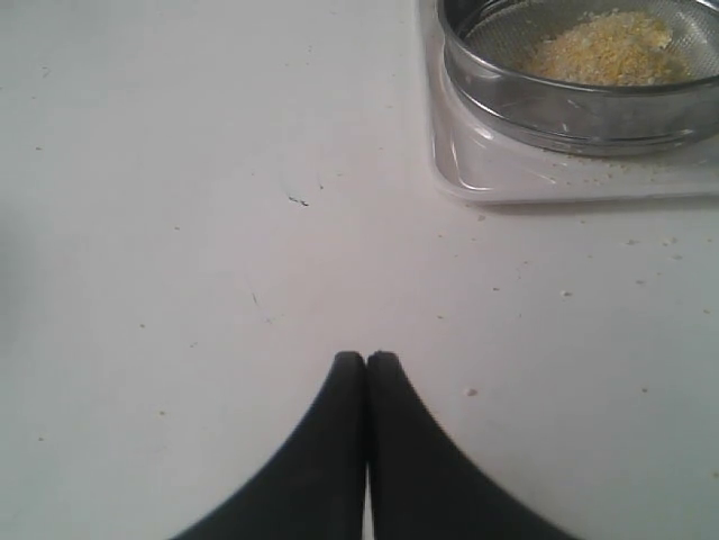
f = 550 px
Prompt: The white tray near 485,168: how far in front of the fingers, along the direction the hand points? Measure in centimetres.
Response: 21.6 centimetres

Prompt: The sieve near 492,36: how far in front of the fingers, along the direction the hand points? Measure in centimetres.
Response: 33.3 centimetres

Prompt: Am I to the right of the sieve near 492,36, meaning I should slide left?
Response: nope

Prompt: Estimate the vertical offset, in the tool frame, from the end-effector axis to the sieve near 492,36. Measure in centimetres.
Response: up by 7.1 centimetres

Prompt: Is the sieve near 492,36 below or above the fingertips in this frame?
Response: above

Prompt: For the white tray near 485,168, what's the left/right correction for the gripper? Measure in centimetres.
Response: right by 7.2 centimetres

